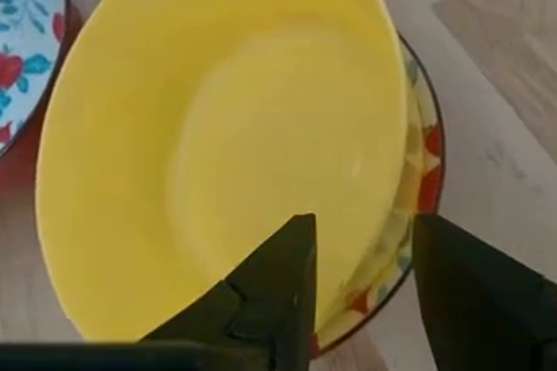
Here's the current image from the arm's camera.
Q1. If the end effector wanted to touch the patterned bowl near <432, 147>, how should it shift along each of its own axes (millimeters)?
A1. right 18 mm, then up 9 mm, then forward 31 mm

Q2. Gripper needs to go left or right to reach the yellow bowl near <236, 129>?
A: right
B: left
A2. B: left

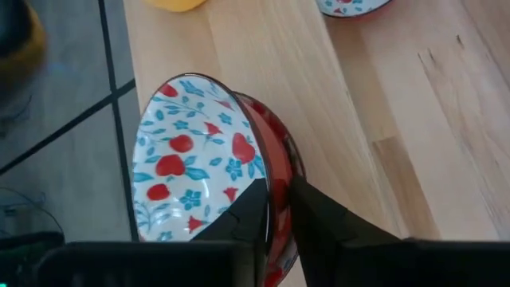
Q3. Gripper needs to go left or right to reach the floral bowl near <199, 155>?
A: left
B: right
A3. A: left

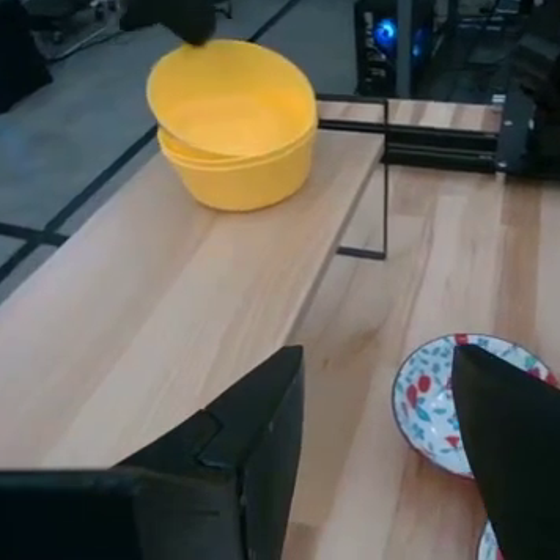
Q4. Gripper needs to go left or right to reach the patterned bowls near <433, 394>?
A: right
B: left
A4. A: right

